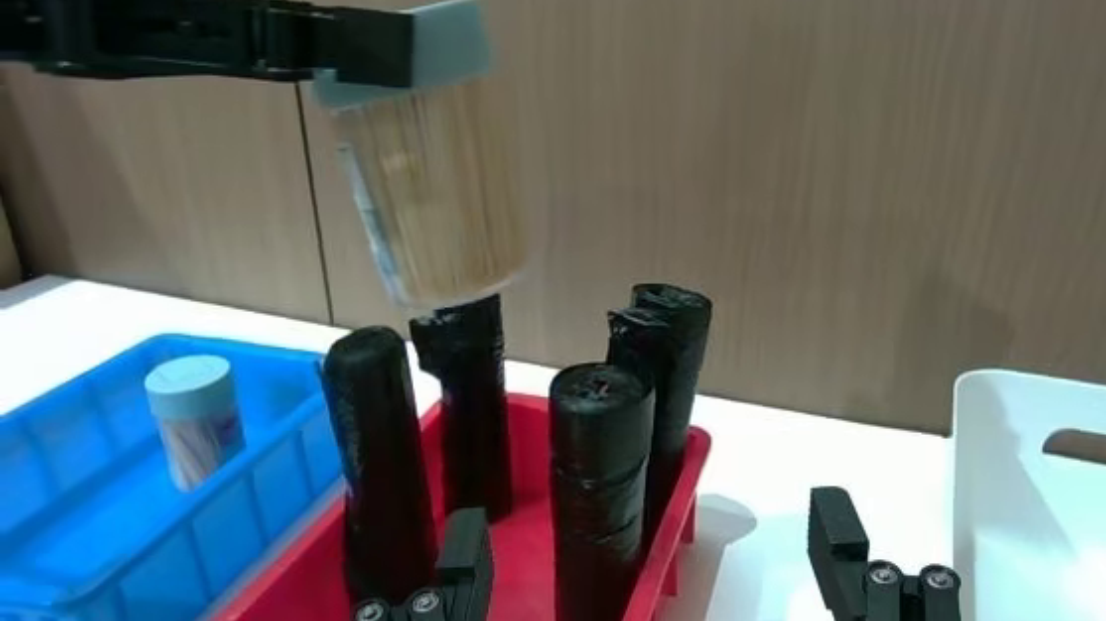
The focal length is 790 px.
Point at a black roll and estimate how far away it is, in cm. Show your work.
Pixel: (390, 542)
Opposite edges: (344, 469), (421, 460)
Apparent size = sqrt((421 - 344)^2 + (469 - 460)^2) = 78 px
Real size: about 3.6 cm
Distance from the camera = focal length * real size / apparent size = 790 * 3.6 / 78 = 36.5 cm
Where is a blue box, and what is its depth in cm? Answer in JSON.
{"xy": [82, 602], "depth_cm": 34.4}
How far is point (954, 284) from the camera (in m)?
0.562
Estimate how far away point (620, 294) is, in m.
0.653
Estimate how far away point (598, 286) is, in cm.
65.8
